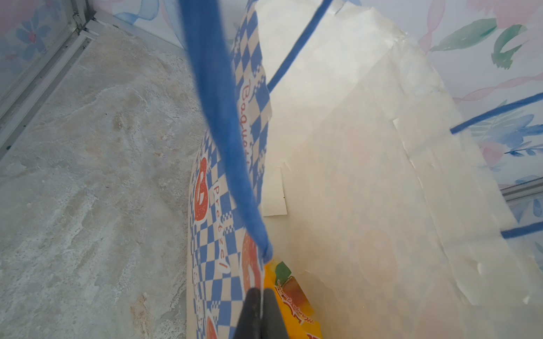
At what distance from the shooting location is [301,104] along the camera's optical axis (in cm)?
27.9

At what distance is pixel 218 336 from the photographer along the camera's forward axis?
139 mm

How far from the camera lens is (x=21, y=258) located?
0.808 feet

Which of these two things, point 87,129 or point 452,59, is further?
point 452,59

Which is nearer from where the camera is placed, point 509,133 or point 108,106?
point 108,106

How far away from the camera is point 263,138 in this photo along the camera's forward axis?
0.102 m

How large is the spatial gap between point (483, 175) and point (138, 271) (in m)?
0.352

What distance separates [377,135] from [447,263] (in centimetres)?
11.8

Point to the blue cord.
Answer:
(217, 96)

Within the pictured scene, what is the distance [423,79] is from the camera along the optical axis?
204mm

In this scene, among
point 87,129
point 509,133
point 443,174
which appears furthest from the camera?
point 509,133

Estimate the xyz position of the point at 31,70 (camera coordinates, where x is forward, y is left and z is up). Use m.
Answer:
(0.352, 0.377, 0.146)

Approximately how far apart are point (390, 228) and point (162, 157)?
31.2 cm

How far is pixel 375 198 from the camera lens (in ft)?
0.809

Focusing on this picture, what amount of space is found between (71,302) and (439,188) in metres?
0.376

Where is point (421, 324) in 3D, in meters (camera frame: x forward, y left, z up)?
(0.202, -0.124, -0.120)

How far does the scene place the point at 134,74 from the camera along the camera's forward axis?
1.258ft

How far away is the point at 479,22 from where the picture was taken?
0.384 metres
